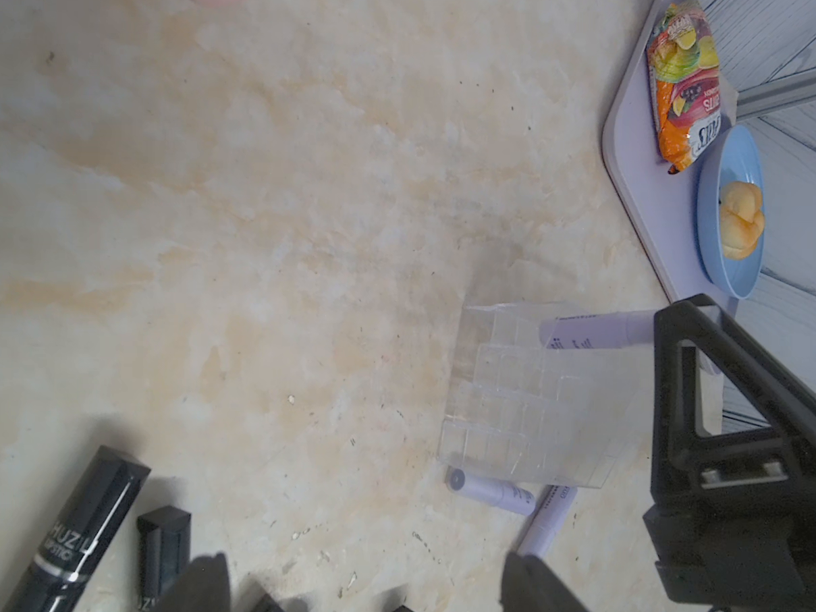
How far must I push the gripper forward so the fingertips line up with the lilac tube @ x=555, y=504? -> 18.9 centimetres along the approach axis.
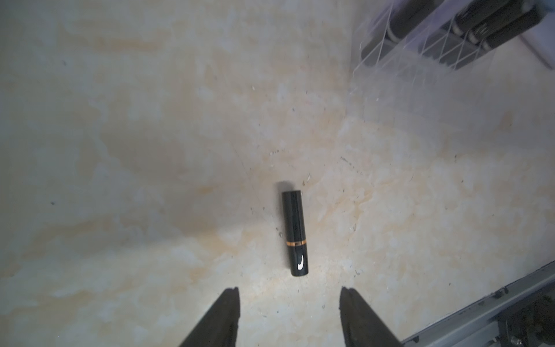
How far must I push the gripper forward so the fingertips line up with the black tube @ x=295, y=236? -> 8.1 centimetres along the approach axis.
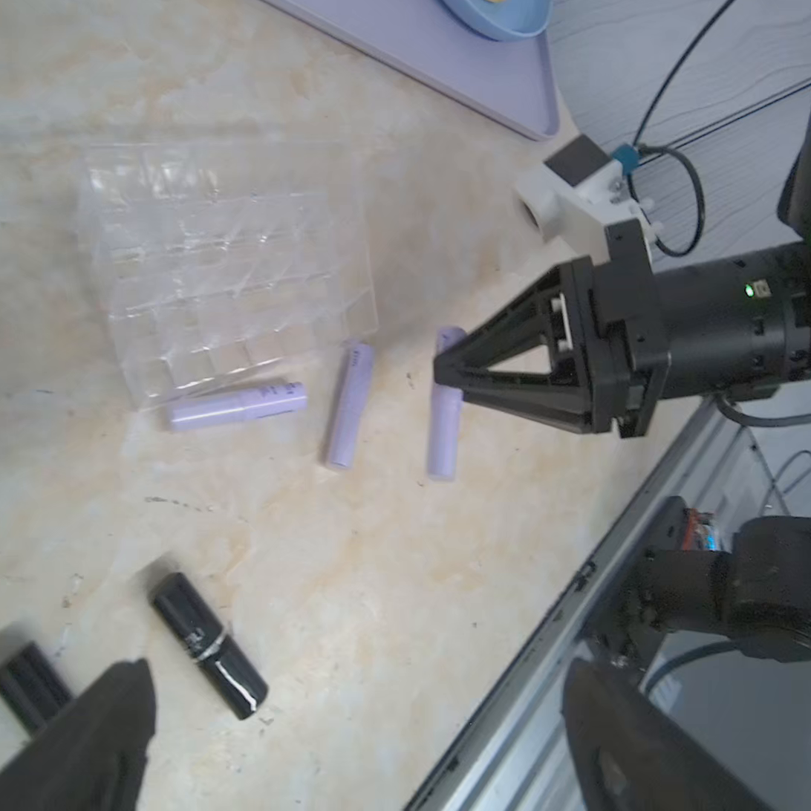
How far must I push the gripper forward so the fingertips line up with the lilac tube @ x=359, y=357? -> 23.9 centimetres along the approach axis.
